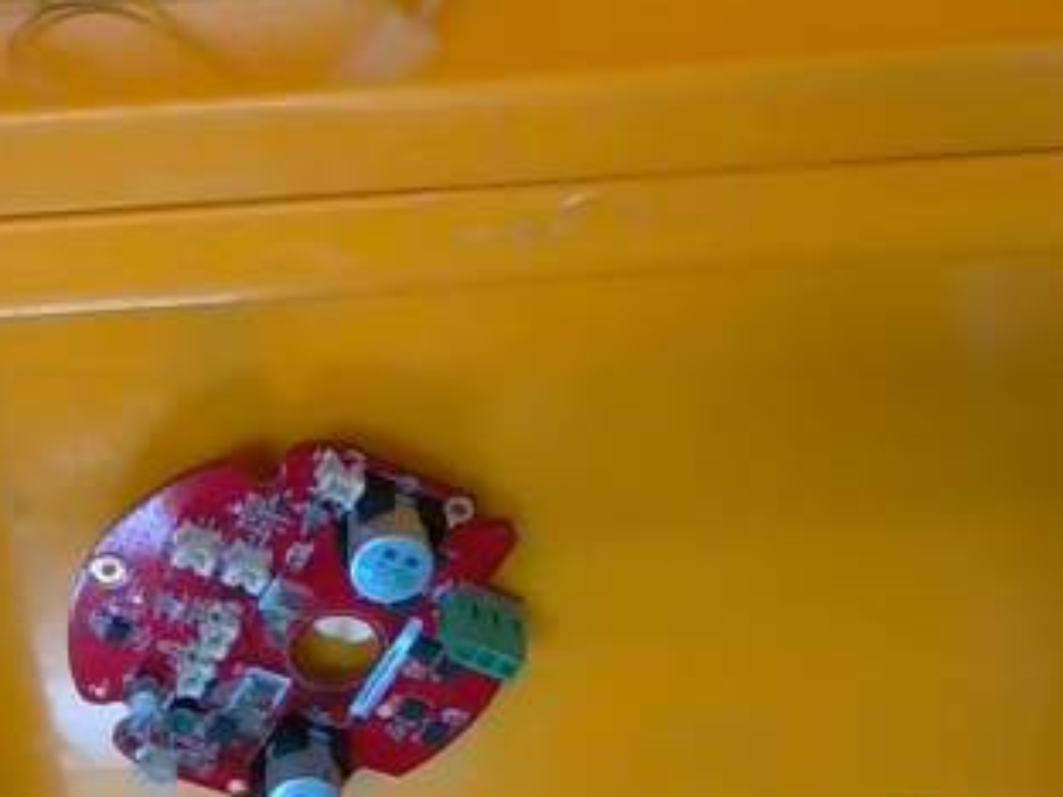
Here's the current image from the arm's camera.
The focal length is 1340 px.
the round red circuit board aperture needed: 9 cm
